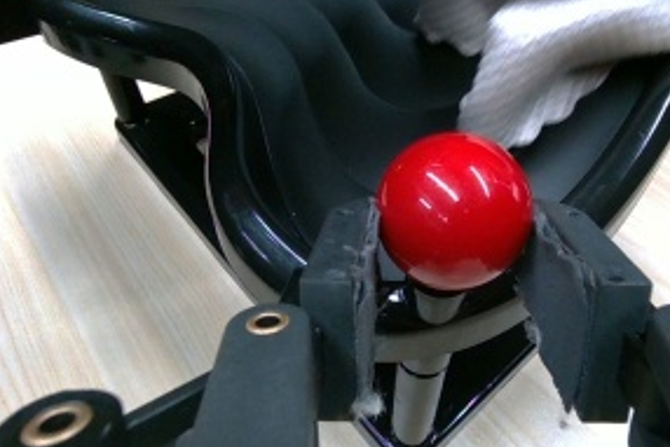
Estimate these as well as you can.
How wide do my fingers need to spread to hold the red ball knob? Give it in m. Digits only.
0.026
